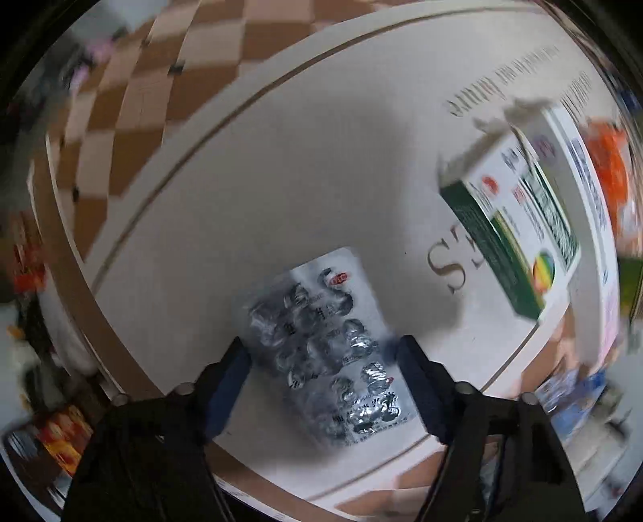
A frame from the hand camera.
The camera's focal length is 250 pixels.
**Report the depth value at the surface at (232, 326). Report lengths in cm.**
~10 cm

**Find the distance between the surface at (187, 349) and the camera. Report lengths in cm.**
~11 cm

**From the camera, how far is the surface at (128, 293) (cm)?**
~10 cm

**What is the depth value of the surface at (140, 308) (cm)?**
~10 cm

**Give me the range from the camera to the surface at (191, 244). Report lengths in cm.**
~10 cm

